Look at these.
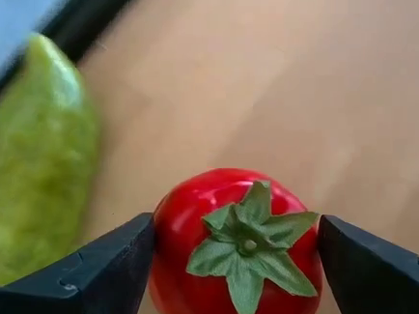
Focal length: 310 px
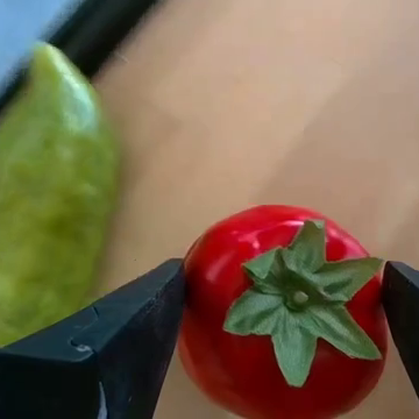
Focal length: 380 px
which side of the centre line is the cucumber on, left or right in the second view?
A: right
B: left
B
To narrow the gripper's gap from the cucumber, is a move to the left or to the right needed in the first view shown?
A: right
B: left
B
